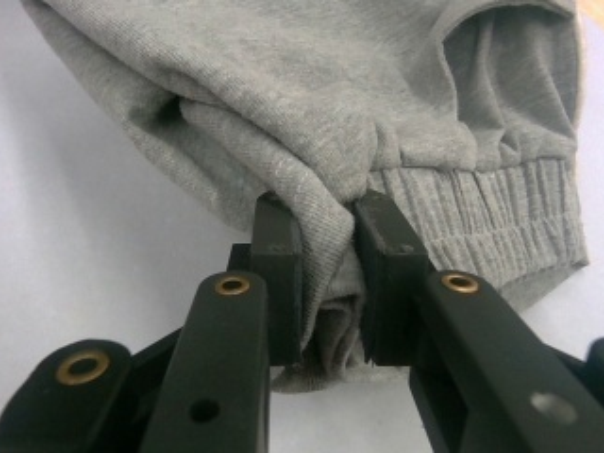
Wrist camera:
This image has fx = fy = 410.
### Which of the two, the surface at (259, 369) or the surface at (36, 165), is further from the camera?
surface at (36, 165)

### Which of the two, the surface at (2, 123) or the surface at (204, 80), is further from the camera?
surface at (2, 123)

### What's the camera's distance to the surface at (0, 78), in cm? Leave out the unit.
19

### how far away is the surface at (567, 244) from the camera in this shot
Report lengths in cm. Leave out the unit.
17

